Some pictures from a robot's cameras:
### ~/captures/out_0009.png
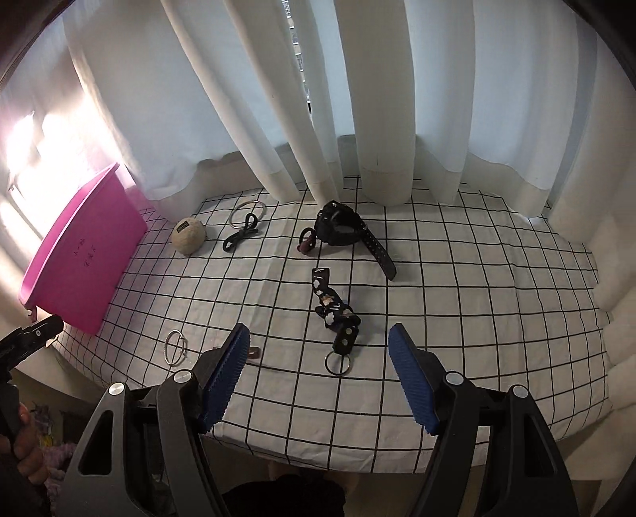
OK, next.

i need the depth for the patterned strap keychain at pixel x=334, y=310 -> Its depth is about 27.1 centimetres.
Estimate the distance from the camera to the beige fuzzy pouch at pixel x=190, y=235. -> Approximately 37.7 centimetres.
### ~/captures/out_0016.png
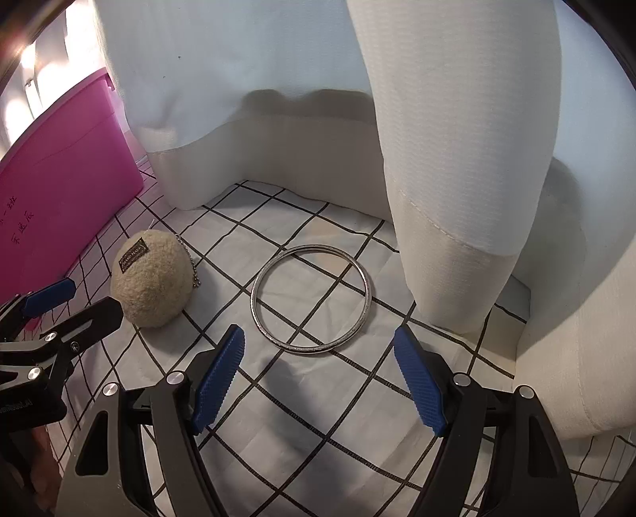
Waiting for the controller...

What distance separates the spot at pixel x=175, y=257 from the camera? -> 13.8 centimetres.
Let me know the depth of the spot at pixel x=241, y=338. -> It's about 11.0 centimetres away.
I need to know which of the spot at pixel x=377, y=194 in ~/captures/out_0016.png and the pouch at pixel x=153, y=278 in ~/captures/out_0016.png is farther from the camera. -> The spot at pixel x=377, y=194 in ~/captures/out_0016.png, by depth.
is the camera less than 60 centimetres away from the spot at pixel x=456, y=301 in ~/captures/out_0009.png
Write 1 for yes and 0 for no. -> 1
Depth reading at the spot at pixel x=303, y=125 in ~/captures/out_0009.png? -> 26.4 centimetres from the camera.
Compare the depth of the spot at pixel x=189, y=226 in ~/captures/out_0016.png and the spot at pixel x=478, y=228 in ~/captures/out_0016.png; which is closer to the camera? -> Pretty sure it's the spot at pixel x=478, y=228 in ~/captures/out_0016.png.
